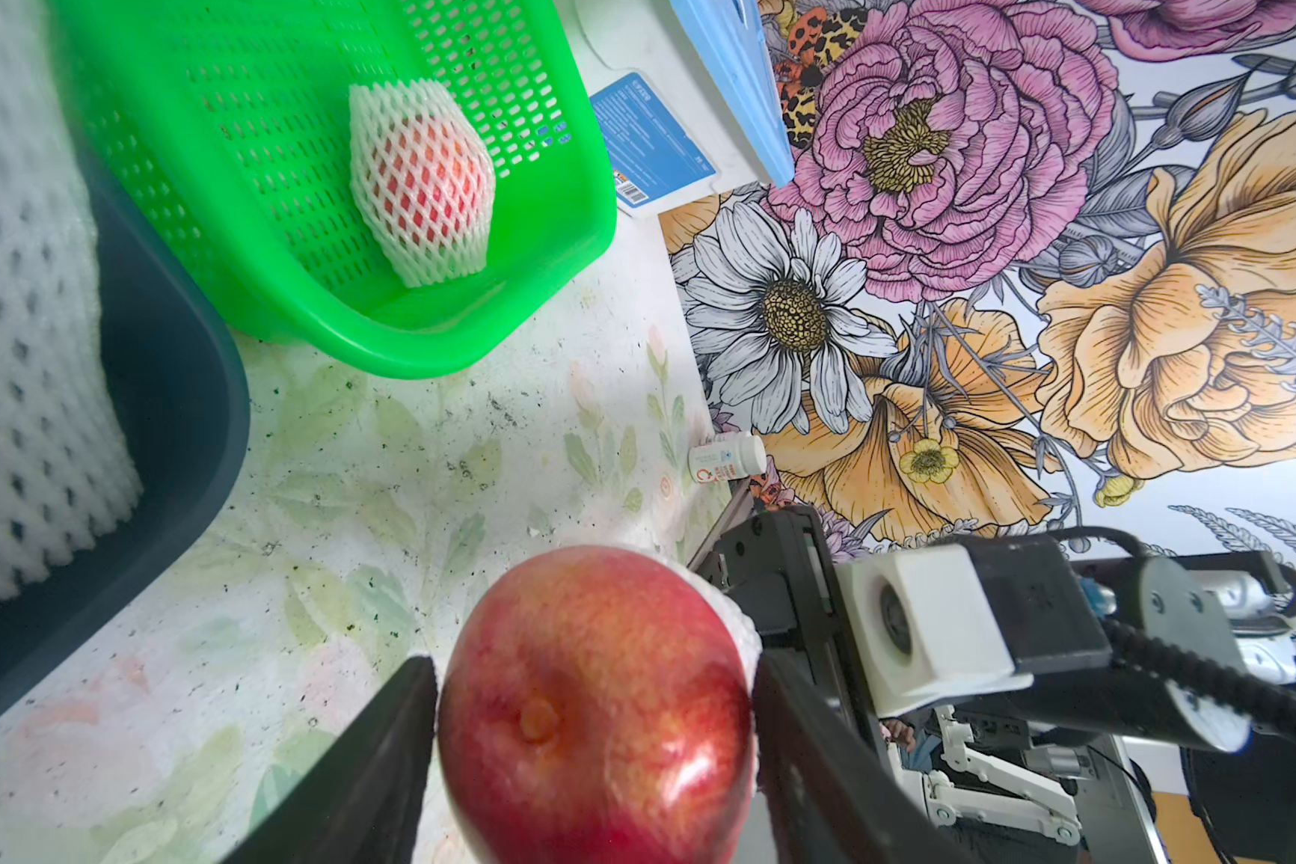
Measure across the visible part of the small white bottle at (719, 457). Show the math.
Physical size ≈ 8.9 cm
Edge pixels: (688, 462), (765, 451)
Size in pixels = √((765 − 688)² + (462 − 451)²) = 78 px
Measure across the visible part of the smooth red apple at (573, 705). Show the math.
Physical size ≈ 5.3 cm
Edge pixels: (440, 705), (750, 705)
Size in pixels = 750 − 440 = 310 px
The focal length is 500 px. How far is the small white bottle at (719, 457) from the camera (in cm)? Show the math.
Distance = focal length × physical size / size in pixels = 500 × 8.9 / 78 = 57.1 cm
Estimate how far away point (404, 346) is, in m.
0.17
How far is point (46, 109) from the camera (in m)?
0.11
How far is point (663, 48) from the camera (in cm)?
34.5
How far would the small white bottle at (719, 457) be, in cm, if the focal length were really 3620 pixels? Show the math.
Distance = focal length × physical size / size in pixels = 3620 × 8.9 / 78 = 413.1 cm
